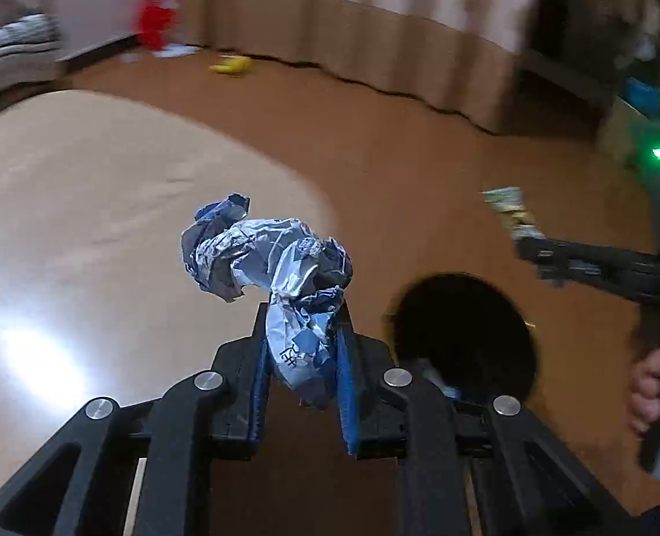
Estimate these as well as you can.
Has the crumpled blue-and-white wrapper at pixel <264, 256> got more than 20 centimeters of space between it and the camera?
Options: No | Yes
No

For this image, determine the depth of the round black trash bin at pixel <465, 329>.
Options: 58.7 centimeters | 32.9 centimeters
58.7 centimeters

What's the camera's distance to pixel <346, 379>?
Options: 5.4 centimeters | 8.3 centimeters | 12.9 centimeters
8.3 centimeters

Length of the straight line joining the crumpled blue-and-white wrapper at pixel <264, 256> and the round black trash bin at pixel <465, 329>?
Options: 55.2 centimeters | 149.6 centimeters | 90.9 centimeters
55.2 centimeters

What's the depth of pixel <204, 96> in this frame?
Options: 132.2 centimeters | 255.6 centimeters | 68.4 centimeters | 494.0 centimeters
132.2 centimeters

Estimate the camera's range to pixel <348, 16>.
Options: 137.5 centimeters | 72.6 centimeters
137.5 centimeters

